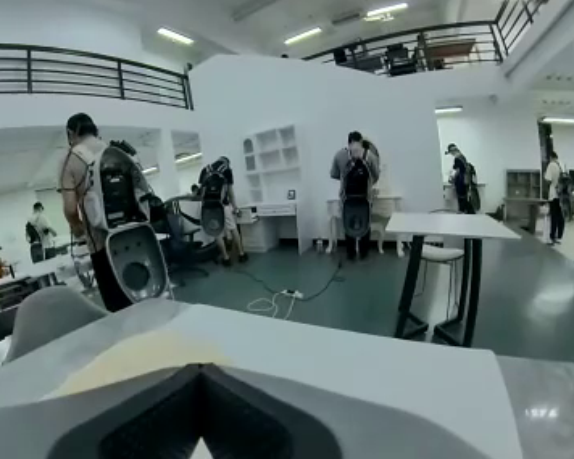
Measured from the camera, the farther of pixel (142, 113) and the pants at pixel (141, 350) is pixel (142, 113).
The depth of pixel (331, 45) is 23 ft.
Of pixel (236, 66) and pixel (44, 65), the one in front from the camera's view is pixel (44, 65).
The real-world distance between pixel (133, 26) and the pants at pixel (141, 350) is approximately 20 ft.
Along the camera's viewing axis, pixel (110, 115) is 10 ft out.
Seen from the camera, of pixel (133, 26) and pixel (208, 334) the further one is pixel (133, 26).
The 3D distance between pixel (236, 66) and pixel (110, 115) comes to 8 ft.
